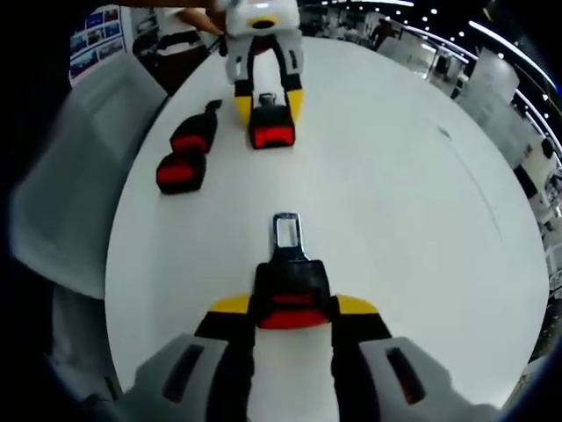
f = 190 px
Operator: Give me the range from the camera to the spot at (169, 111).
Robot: 27.6 centimeters
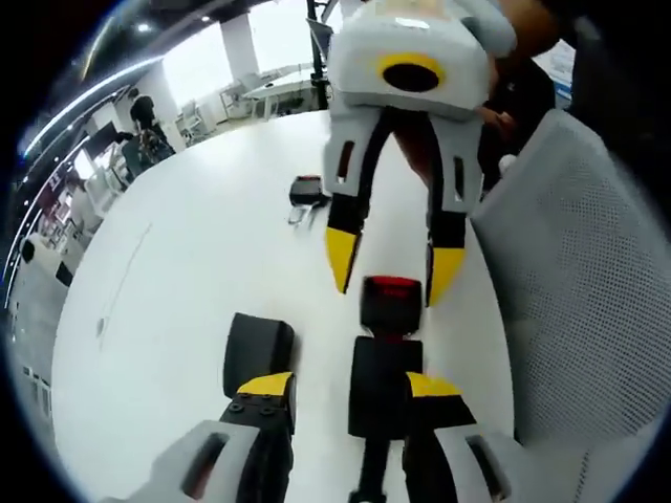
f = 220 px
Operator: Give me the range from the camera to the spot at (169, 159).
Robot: 59.8 centimeters
